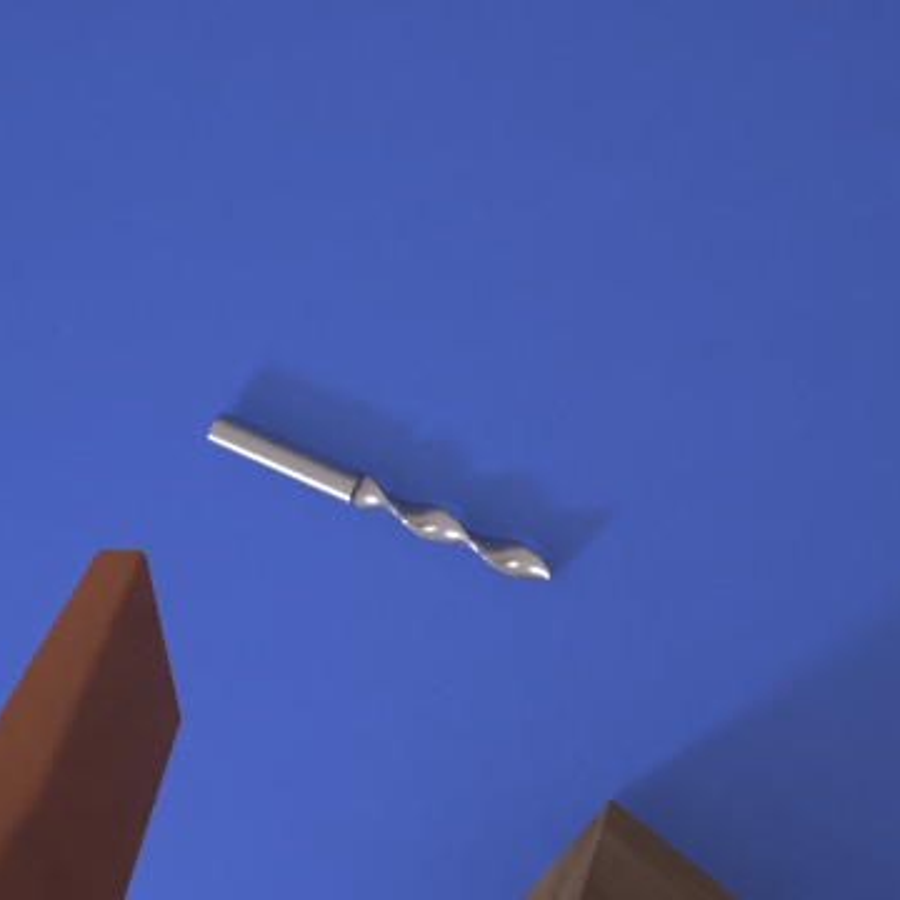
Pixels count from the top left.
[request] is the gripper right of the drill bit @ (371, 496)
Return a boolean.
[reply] true
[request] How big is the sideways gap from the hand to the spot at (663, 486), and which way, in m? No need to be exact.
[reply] 0.02 m to the right
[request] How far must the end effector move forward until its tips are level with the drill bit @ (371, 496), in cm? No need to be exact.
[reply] 6 cm
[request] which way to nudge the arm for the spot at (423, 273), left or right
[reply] left
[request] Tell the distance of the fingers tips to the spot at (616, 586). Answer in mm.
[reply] 67 mm
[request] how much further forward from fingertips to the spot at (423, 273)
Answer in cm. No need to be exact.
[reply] 8 cm
